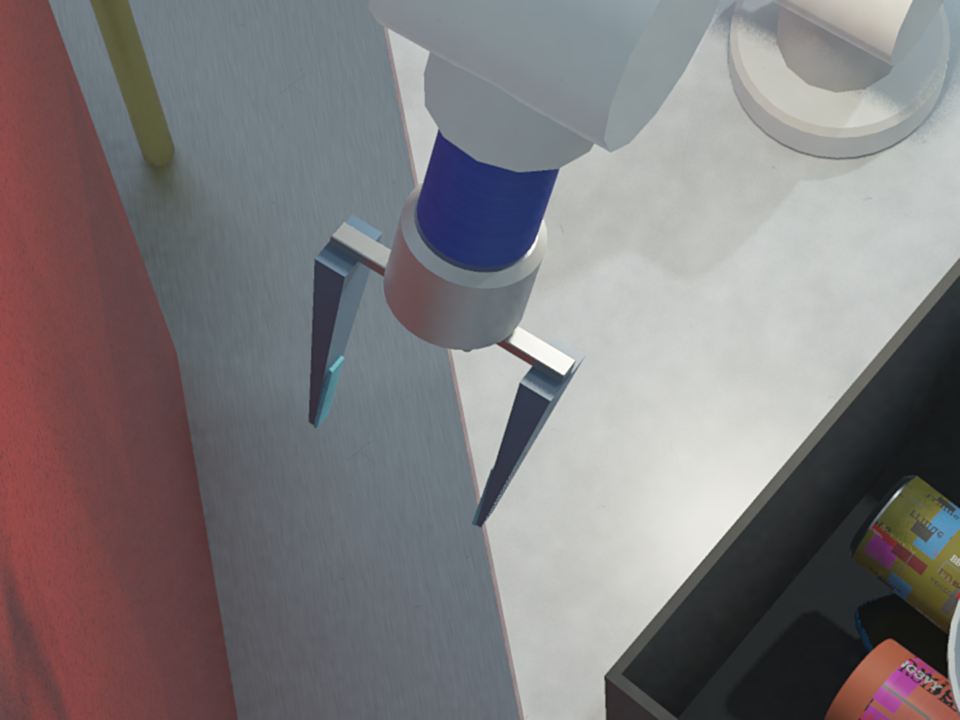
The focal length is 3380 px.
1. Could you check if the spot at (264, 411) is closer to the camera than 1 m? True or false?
false
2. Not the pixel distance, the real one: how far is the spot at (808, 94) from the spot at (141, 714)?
0.50 m
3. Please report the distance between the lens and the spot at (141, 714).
1.87 m
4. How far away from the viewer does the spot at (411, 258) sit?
1.32 m
